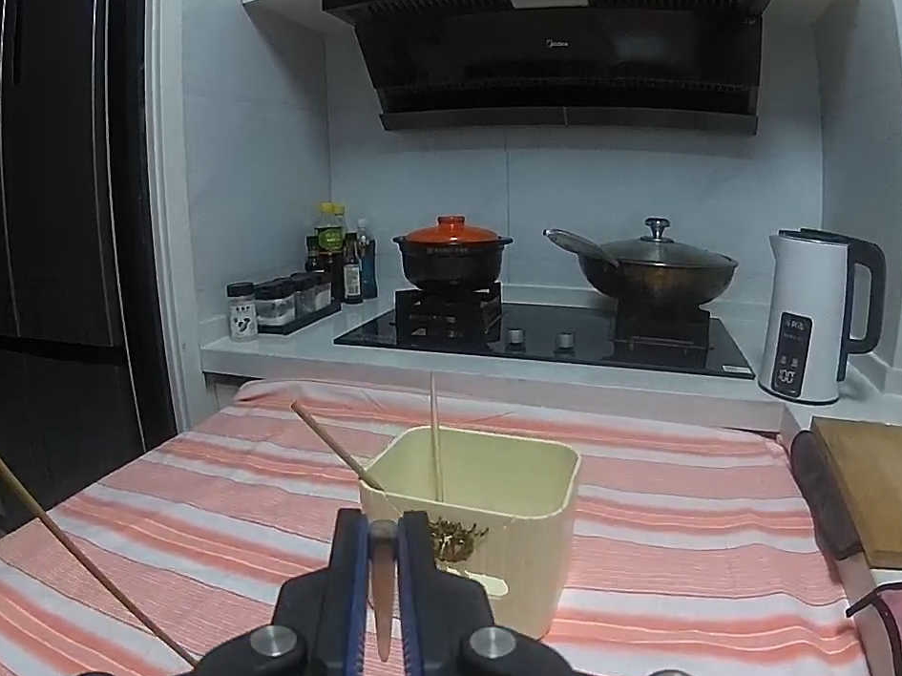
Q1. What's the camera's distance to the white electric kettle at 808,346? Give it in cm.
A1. 66.6

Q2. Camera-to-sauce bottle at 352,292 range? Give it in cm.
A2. 145.9

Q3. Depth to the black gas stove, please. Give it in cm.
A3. 113.6

